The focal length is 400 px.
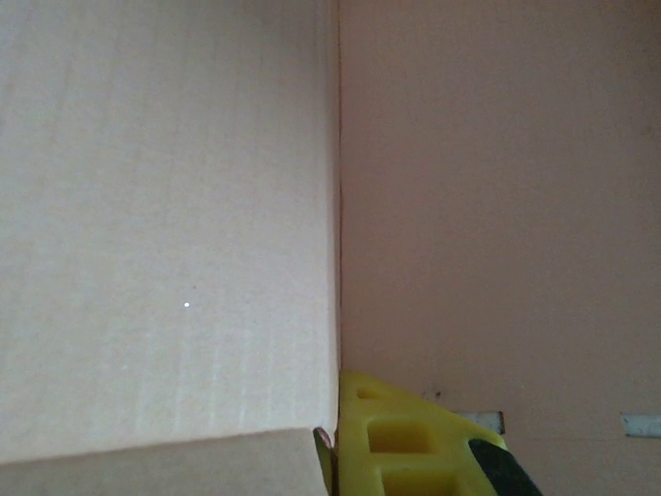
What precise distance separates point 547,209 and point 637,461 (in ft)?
0.192

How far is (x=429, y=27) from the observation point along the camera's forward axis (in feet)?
0.412

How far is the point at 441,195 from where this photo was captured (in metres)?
0.106

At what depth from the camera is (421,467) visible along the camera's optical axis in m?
0.057

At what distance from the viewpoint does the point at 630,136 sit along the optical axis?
10.5 centimetres

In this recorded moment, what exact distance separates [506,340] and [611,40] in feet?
0.312

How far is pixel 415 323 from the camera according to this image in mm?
98

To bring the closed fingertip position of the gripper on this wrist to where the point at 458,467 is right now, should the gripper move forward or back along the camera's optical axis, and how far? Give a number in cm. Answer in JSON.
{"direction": "back", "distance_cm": 3.7}

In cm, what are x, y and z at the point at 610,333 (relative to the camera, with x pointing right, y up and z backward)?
(6.5, -2.0, -9.2)

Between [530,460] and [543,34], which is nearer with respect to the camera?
[530,460]

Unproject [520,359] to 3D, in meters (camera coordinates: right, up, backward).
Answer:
(0.044, -0.026, -0.092)

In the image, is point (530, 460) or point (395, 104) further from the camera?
point (395, 104)

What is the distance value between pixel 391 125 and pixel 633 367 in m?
0.084

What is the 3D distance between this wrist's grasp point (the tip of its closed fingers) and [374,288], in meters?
0.027

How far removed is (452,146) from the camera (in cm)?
11.1

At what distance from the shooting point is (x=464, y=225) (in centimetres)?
10.3

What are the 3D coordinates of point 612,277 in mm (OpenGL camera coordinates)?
(68, -7, -95)

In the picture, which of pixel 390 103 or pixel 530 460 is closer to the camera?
pixel 530 460

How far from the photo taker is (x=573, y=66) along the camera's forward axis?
115mm

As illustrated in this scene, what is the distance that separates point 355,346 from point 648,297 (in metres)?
0.069

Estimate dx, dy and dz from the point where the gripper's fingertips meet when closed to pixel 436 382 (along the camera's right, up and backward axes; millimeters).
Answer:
(23, 3, 0)

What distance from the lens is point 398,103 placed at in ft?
0.384
